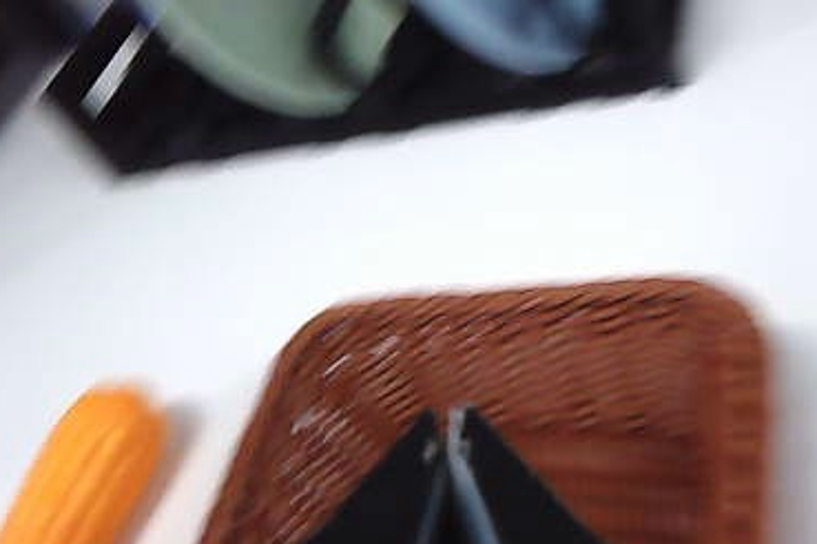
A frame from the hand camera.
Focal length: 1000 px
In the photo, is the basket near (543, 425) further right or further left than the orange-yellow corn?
Right.
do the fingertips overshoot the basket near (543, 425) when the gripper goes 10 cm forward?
No.
